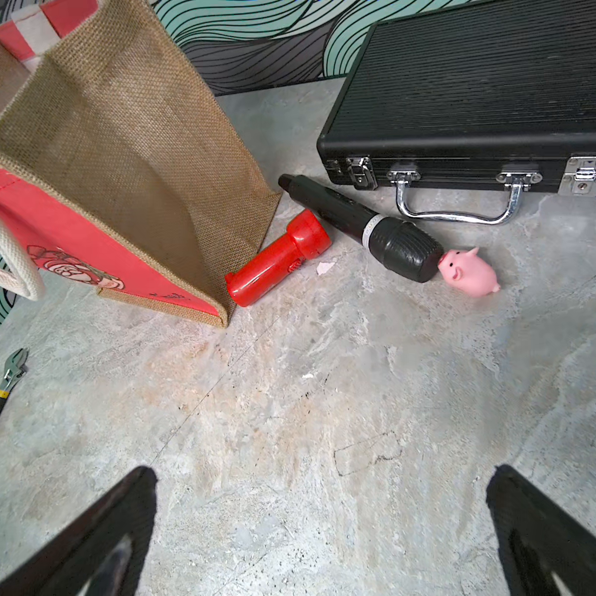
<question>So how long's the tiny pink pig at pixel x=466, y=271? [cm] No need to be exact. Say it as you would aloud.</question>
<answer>Four centimetres</answer>
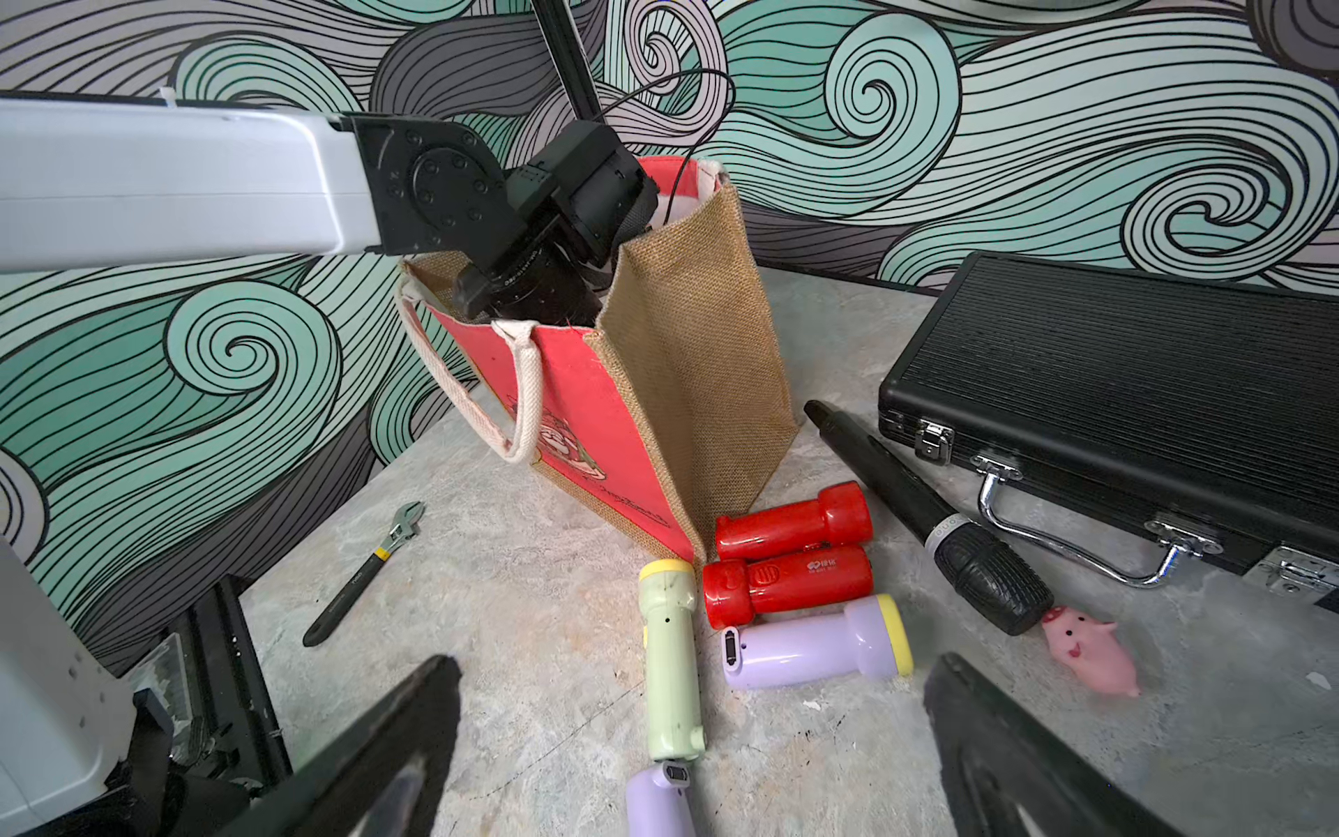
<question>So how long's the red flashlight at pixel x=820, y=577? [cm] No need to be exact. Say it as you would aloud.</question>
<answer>Twelve centimetres</answer>
